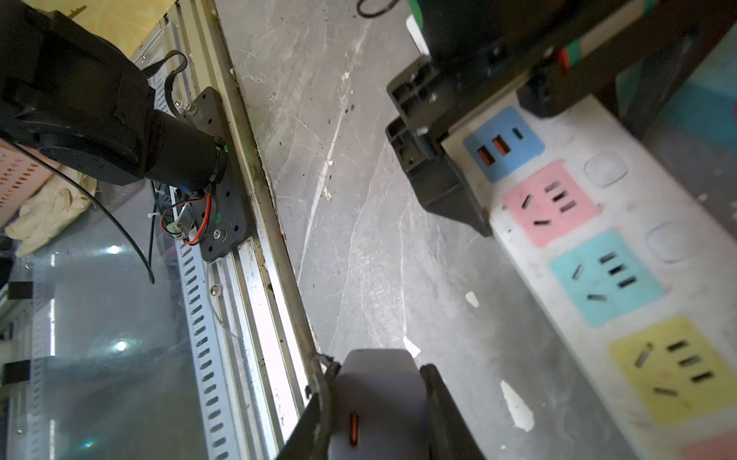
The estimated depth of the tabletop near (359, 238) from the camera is 0.22 m.
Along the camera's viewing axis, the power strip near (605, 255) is 0.13 m out.
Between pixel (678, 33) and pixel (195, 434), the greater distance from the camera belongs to pixel (195, 434).
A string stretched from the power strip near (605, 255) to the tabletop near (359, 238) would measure 0.16 m.
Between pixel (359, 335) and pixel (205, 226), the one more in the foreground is pixel (359, 335).
